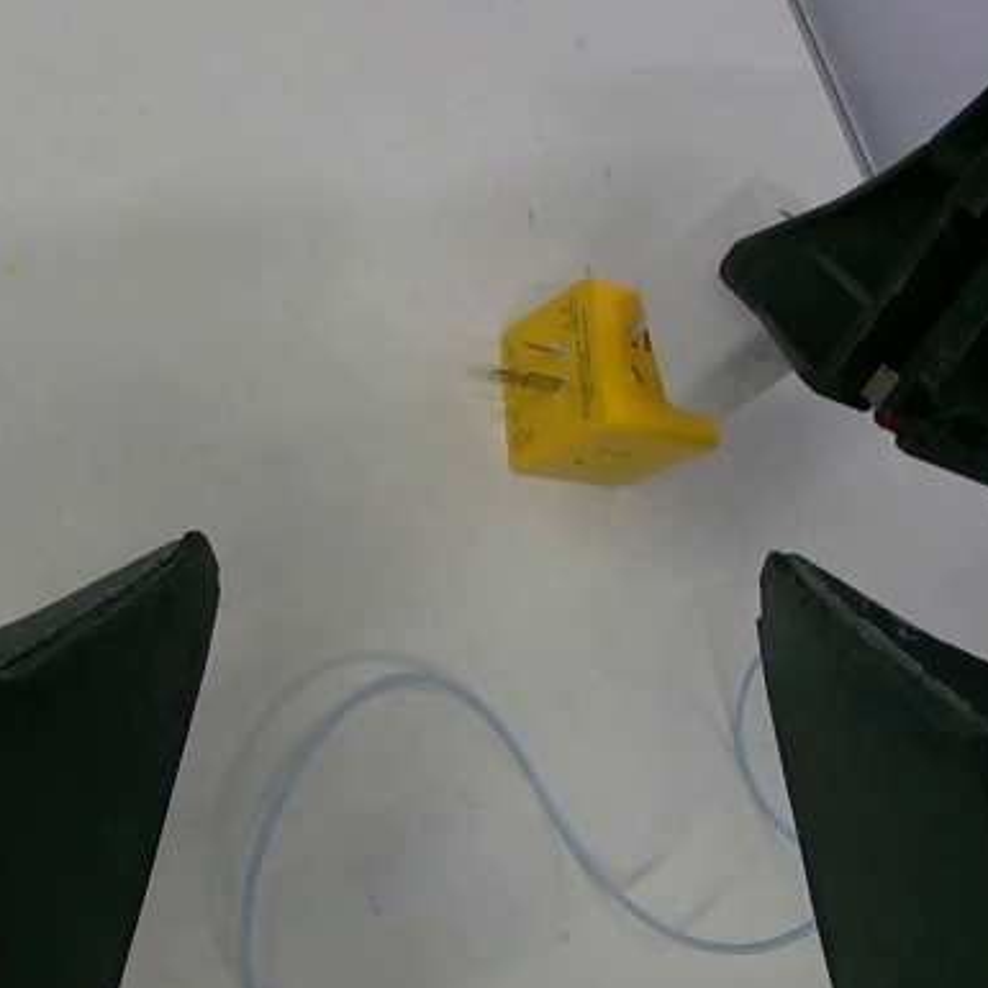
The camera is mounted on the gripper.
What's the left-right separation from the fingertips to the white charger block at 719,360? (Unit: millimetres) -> Just about 66 millimetres to the right.
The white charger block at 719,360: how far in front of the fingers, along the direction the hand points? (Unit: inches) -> Roughly 5.8 inches.
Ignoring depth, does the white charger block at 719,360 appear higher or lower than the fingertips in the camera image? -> In the camera image, the white charger block at 719,360 appears higher than the fingertips.
